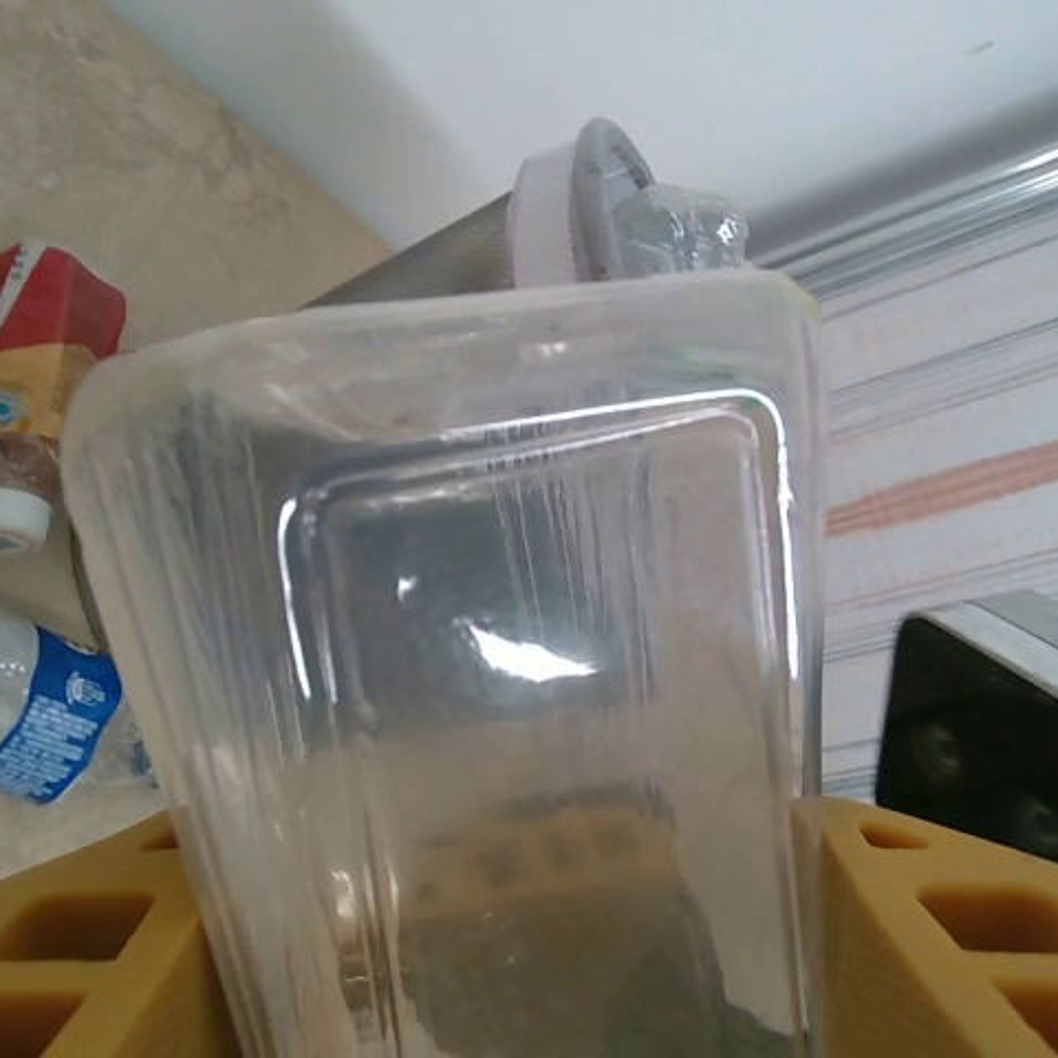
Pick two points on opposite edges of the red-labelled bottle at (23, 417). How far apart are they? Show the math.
True size ≈ 13.2 cm
Opposite edges: (0, 554), (52, 246)
Size in the image = √((52 - 0)² + (554 - 246)²) = 312 px
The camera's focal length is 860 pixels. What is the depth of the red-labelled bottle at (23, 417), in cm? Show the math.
Depth = focal length × true size / size in the image = 860 × 13.2 / 312 = 36.4 cm
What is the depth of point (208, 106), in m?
0.601
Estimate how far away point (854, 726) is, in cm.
73.8
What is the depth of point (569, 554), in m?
0.067
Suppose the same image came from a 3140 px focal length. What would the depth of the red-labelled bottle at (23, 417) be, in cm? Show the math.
Depth = focal length × true size / size in the image = 3140 × 13.2 / 312 = 132.8 cm
